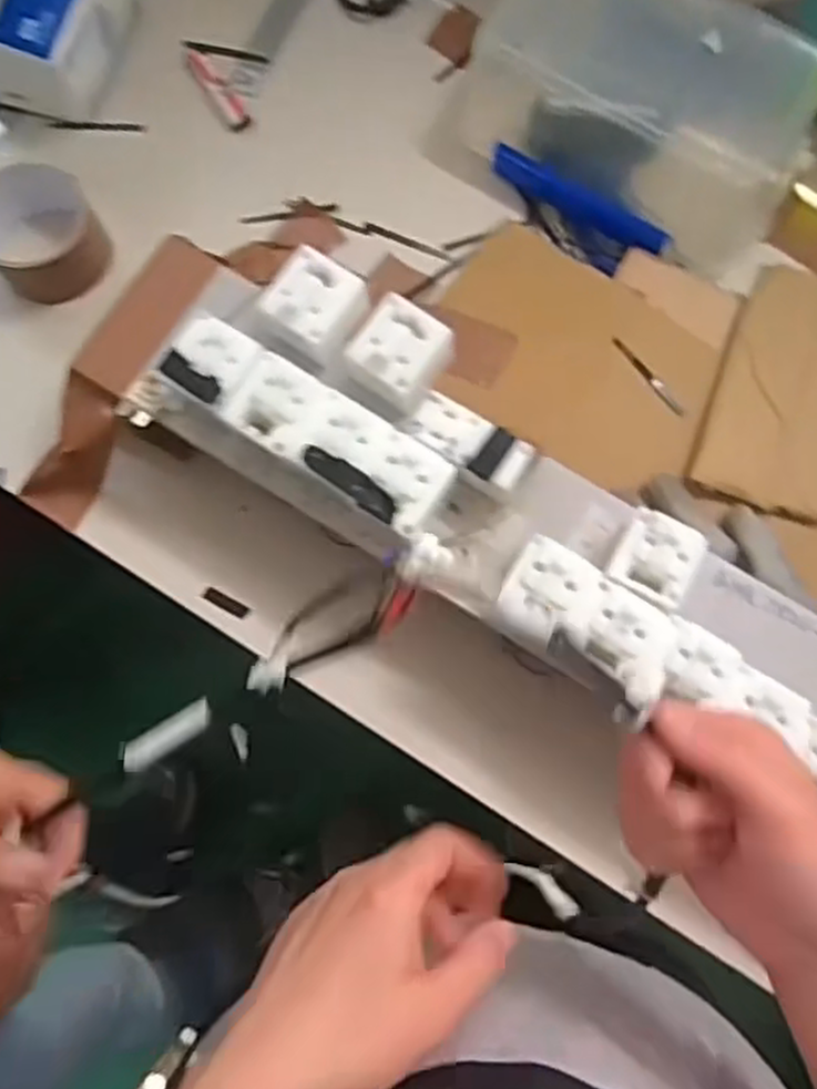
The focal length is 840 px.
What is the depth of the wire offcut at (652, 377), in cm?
60.7
